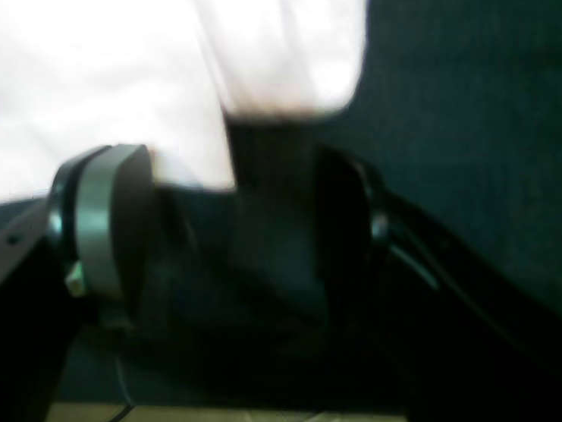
At what distance from the camera does the shirt near column 7, row 51 appear, in cm? ~12.1 centimetres
From the camera, how far is point column 398, row 149, in cm? ~12.1 centimetres
Estimate the camera's range to point column 262, row 189. In cm, please. ~12.9 centimetres
Compute the depth of point column 359, row 22 in camera coordinates. In cm, please. ~11.1 centimetres
Can you tell how far point column 320, row 9 is from the camera, in cm? ~11.0 centimetres
Depth estimate for point column 197, row 179, please. In cm, please. ~13.1 centimetres
